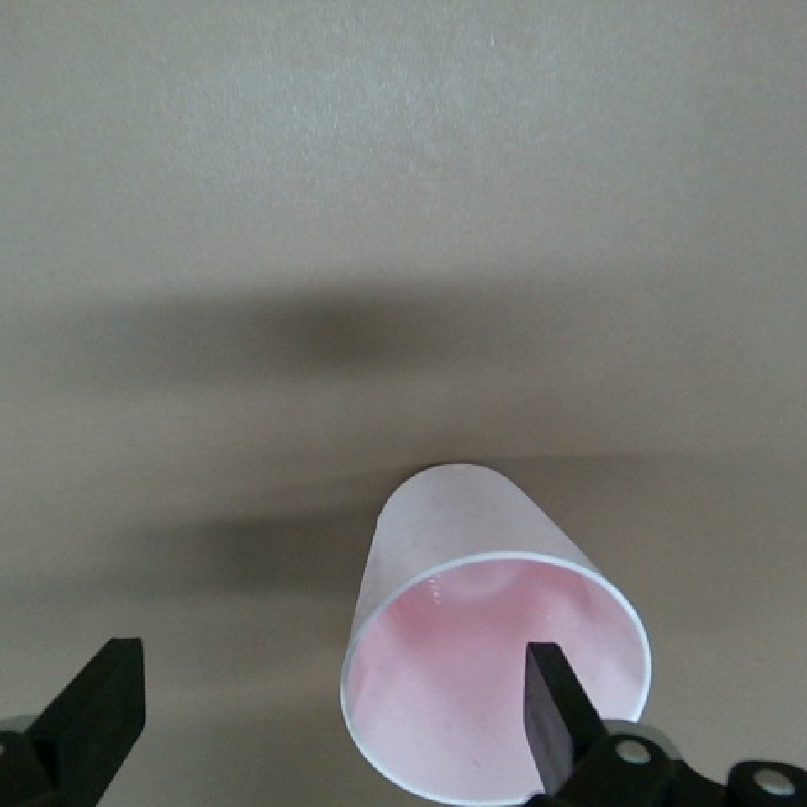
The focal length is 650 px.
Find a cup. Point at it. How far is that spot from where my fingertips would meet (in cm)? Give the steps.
Where the fingertips would meet: at (337, 657), depth ≈ 16.4 cm
Cup: at (471, 579), depth ≈ 23.6 cm
Forward = object depth - fingertip depth = 23.6 - 16.4 = 7.2 cm
Right of the fingertips ≈ 4.4 cm
Down from the fingertips ≈ -0.1 cm
Total distance = √(forward² + right² + down²) = √(7.2² + 4.4² + (-0.1)²) = 8.4 cm
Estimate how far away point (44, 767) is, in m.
0.108
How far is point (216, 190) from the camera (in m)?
0.200
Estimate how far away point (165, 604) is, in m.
0.241
